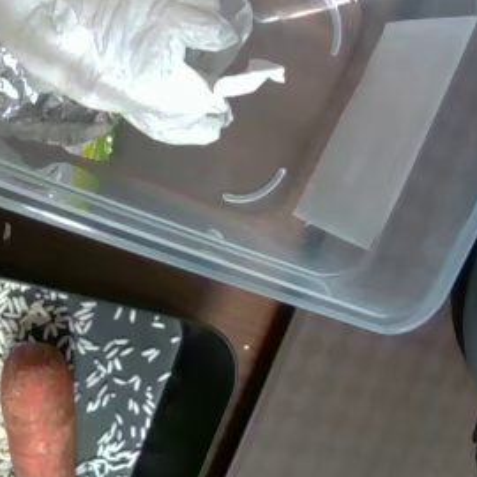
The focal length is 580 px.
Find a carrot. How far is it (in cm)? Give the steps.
Pixel: (37, 382)
Opposite edges: (9, 446), (73, 444)
Span in the image = √((73 - 9)² + (446 - 444)²) = 64 px
Real span ≈ 2.4 cm
Distance = focal length × real span / span in the image = 580 × 2.4 / 64 = 21.8 cm
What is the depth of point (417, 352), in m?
0.31
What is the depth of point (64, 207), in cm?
13.0
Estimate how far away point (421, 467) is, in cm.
33.2
